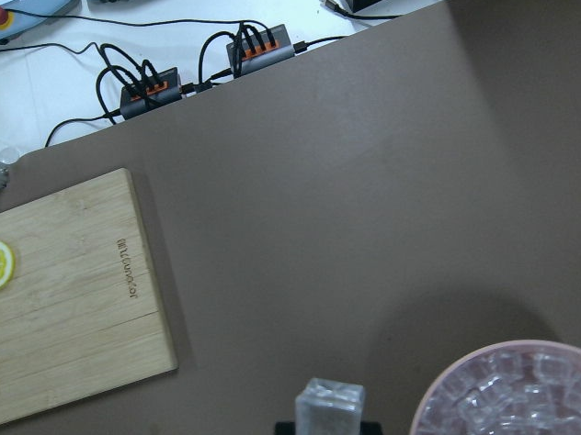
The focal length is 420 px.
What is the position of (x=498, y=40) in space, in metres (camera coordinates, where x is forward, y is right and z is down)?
(0.477, 0.235, -0.199)

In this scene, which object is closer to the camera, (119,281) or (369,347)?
(369,347)

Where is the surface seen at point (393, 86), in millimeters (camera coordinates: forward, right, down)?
(487, 118, -150)

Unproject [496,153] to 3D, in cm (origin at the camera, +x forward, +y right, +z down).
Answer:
(45.4, 22.1, -6.8)

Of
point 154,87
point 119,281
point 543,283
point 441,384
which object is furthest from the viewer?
point 154,87

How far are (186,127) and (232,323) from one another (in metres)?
0.242

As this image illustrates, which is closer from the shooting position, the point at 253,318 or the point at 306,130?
the point at 253,318

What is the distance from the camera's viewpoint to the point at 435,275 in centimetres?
44.2

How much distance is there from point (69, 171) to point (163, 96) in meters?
0.168

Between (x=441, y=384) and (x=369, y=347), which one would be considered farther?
(x=369, y=347)

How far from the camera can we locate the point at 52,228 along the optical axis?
0.505 meters

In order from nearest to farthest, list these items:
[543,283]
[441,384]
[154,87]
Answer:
1. [441,384]
2. [543,283]
3. [154,87]

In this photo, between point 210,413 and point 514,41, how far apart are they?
52.7cm

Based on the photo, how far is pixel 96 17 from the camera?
0.694 meters

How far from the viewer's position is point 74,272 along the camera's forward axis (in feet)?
1.610

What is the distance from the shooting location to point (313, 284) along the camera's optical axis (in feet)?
1.511

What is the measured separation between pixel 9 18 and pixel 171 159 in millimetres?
434

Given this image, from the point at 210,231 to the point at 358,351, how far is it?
20.9 centimetres

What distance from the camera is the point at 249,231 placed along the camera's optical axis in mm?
483

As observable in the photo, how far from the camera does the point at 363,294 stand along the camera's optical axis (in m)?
0.450

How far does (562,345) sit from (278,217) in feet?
0.948

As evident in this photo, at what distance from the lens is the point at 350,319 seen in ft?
1.468

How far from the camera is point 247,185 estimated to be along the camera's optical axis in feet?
1.619
